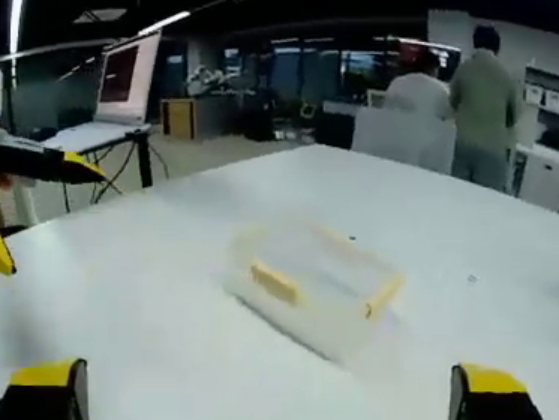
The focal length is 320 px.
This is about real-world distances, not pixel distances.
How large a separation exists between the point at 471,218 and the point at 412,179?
27.4 centimetres

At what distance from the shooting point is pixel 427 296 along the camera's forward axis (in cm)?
38.1

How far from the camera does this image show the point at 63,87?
15.233ft

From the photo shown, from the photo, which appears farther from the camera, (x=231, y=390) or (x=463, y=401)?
(x=231, y=390)

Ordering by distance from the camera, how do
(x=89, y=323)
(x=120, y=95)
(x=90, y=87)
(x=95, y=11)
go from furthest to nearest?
(x=90, y=87) > (x=95, y=11) > (x=120, y=95) > (x=89, y=323)

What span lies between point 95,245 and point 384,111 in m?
1.297

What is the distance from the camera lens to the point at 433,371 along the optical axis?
26.6 centimetres

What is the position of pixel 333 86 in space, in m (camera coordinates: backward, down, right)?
(-5.168, -2.150, 0.949)

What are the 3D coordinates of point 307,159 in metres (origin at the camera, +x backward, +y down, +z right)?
(-1.023, -0.164, 0.093)

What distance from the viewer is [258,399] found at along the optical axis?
0.799 ft

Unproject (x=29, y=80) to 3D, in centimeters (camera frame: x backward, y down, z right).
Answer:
(-412.6, -250.6, -454.3)

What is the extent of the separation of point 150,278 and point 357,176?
639 mm

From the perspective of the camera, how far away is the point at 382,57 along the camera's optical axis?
4.770 meters

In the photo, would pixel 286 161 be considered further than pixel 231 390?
Yes

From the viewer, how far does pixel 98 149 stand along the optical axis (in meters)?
0.615

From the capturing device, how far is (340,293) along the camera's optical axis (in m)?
0.390

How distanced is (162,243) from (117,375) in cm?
26.9

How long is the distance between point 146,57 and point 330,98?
4.949 metres

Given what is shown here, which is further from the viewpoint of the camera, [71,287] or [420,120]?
[420,120]

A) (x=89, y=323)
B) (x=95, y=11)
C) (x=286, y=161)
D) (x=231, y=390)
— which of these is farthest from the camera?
(x=95, y=11)

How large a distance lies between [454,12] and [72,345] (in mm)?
6268

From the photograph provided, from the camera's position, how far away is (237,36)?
18.110ft

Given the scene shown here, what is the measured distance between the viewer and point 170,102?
5.318 meters
